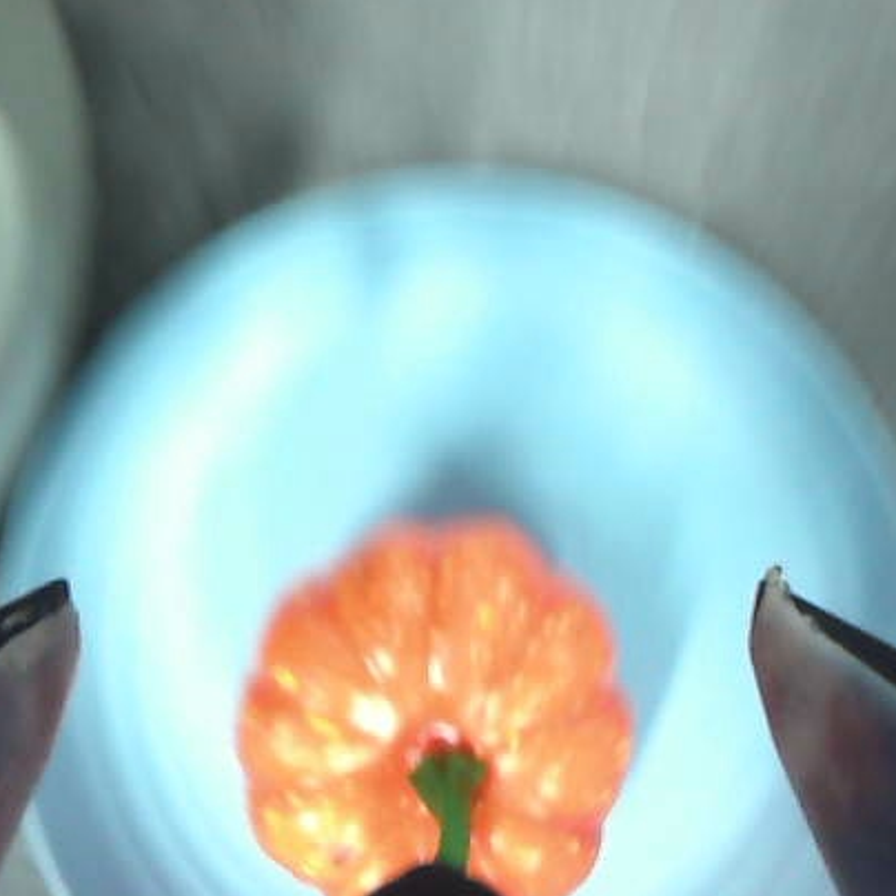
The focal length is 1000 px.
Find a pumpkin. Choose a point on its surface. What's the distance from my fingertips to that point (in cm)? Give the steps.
Where the fingertips would meet: at (416, 606), depth: about 13.4 cm
Pumpkin: at (435, 710), depth: about 18.4 cm
Forward = object depth - fingertip depth = 18.4 - 13.4 = 5.0 cm
Right of the fingertips: about 0.4 cm
Down from the fingertips: about 2.9 cm
Distance = sqrt(forward^2 + right^2 + down^2) = sqrt(5.0^2 + 0.4^2 + 2.9^2) = 5.8 cm
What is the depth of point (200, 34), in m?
0.263
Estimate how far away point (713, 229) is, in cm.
25.2
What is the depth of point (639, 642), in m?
0.239
